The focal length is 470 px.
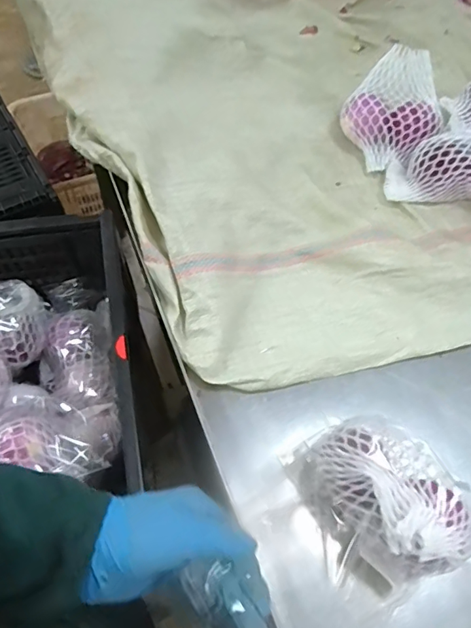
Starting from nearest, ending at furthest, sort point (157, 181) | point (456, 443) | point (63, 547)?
point (63, 547), point (456, 443), point (157, 181)

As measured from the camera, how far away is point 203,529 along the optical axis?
0.307 meters

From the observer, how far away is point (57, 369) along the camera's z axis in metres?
0.681

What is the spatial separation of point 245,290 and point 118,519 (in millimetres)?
352

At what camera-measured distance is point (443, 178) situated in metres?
0.690

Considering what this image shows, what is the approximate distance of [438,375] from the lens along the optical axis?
58.2cm

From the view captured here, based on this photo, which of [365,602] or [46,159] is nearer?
[365,602]

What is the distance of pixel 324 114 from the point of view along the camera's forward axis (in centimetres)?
80.2

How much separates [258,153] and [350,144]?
0.175 m

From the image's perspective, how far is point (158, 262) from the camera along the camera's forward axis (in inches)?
22.66

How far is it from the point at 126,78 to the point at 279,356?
47.3 centimetres

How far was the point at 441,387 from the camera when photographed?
576 mm

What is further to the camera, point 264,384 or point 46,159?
point 46,159

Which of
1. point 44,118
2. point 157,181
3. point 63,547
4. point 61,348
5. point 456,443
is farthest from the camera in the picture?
point 44,118

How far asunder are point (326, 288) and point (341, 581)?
33.8cm

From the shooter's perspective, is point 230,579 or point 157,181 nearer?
point 230,579

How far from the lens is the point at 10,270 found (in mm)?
688

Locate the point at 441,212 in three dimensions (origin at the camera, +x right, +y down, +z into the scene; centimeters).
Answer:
(30.9, -15.2, 71.3)

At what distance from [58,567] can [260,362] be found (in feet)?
1.087

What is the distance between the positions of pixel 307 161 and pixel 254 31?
32.8 cm

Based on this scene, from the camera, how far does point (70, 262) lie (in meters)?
0.687

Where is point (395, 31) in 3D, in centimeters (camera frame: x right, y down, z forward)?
(31.4, -55.5, 93.3)

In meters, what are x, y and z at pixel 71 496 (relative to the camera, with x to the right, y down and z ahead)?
(-0.109, 0.122, 0.317)
